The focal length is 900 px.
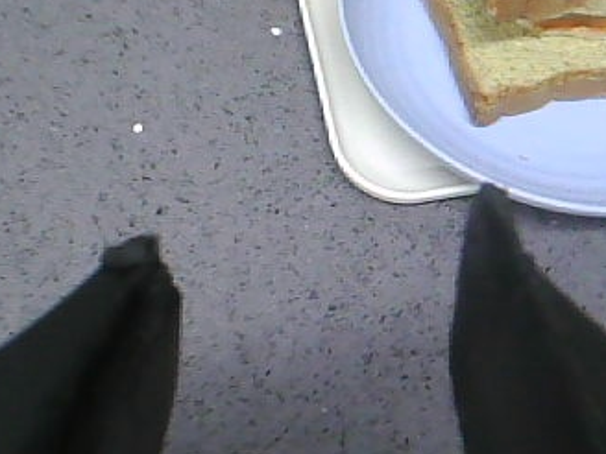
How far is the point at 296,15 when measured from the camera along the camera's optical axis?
0.450 m

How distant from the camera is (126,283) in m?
0.104

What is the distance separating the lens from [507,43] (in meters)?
0.407

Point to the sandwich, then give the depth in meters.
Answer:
(575, 48), 0.406 meters

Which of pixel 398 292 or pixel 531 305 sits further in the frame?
pixel 398 292

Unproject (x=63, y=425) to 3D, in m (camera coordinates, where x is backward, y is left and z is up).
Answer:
(-0.083, 0.021, -0.017)

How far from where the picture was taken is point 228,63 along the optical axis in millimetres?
436

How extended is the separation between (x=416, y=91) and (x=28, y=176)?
0.179m

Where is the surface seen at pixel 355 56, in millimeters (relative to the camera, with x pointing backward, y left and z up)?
(-392, -23, 75)

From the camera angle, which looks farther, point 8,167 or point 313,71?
point 313,71

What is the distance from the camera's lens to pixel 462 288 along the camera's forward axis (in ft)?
0.421

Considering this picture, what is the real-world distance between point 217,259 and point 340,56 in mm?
120

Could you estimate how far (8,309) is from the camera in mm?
384

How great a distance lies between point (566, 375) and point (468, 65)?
330 mm

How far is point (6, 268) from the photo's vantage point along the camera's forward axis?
0.390 meters

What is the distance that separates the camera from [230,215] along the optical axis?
0.404m

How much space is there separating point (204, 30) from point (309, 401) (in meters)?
0.187
